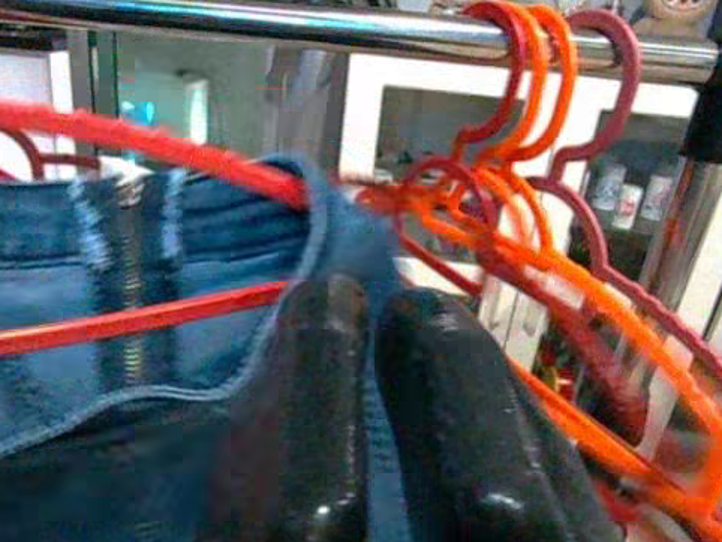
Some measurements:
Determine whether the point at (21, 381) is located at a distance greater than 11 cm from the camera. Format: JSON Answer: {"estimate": true}
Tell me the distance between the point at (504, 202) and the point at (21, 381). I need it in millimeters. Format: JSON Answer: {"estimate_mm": 215}
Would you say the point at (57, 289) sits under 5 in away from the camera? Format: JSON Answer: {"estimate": false}
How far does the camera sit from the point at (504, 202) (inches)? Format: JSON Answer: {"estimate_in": 11.4}
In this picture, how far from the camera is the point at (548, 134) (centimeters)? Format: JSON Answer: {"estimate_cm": 26.9}
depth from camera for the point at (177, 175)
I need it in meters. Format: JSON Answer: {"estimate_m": 0.185}
